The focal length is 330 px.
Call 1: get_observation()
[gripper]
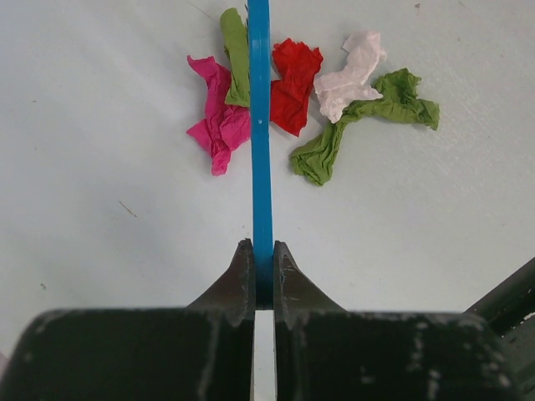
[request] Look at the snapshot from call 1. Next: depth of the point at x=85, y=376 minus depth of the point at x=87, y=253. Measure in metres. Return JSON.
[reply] {"answer_m": -0.324}
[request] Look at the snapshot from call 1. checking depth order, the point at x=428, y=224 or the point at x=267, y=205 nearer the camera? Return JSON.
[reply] {"answer": "point at x=267, y=205"}
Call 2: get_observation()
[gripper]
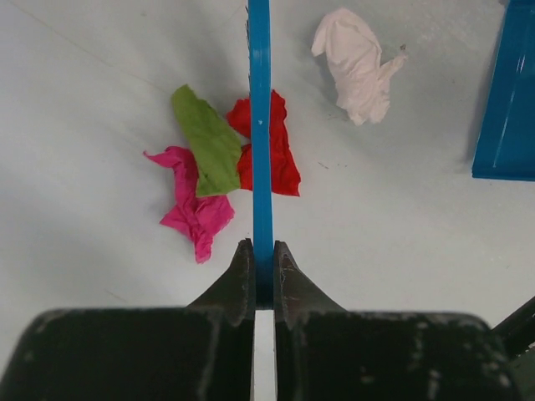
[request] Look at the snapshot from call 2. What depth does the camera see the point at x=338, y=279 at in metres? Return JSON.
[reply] {"answer_m": 0.308}
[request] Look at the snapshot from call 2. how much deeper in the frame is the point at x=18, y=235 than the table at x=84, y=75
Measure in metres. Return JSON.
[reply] {"answer_m": 0.051}
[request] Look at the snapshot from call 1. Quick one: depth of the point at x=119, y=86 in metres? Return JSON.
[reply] {"answer_m": 0.322}
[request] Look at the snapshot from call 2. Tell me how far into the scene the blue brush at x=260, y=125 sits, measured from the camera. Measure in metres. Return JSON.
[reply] {"answer_m": 0.130}
